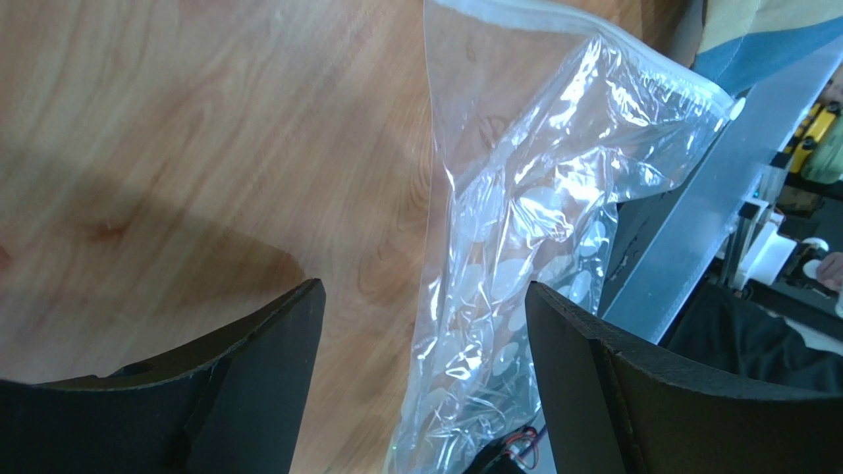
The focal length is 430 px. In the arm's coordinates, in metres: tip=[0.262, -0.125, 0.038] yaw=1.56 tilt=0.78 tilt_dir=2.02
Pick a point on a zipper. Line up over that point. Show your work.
Zipper: pixel (616, 33)
Spot straight below the gripper: (370, 254)
Gap right in the picture: about 0.118 m
Gap up in the picture: about 0.075 m
Picture right, in the arm's axes = (cos(yaw), sin(yaw)) = (cos(1.56), sin(1.56)) = (0.011, 1.000)
Picture up, in the arm's axes = (-sin(yaw), cos(yaw)) = (-1.000, 0.011)
Move = gap right * picture right + gap up * picture up = 0.118 * (0.011, 1.000) + 0.075 * (-1.000, 0.011) = (-0.074, 0.119) m
Goal = tip + move = (0.262, -0.125) + (-0.074, 0.119) = (0.188, -0.006) m
Length of the move = sqrt((-0.074)^2 + 0.119^2) = 0.140 m
Already lined up (within 0.02 m)? 0.140 >= 0.02, so no
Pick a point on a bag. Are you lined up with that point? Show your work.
Bag: pixel (577, 122)
Spot straight below the gripper: (370, 254)
Gap right in the picture: about 0.123 m
Gap up in the picture: about 0.032 m
Picture right, in the arm's axes = (cos(yaw), sin(yaw)) = (cos(1.56), sin(1.56)) = (0.011, 1.000)
Picture up, in the arm's axes = (-sin(yaw), cos(yaw)) = (-1.000, 0.011)
Move = gap right * picture right + gap up * picture up = 0.123 * (0.011, 1.000) + 0.032 * (-1.000, 0.011) = (-0.031, 0.123) m
Goal = tip + move = (0.262, -0.125) + (-0.031, 0.123) = (0.231, -0.002) m
Length of the move = sqrt((-0.031)^2 + 0.123^2) = 0.127 m
Lined up (within 0.02 m)? 0.127 >= 0.02, so no
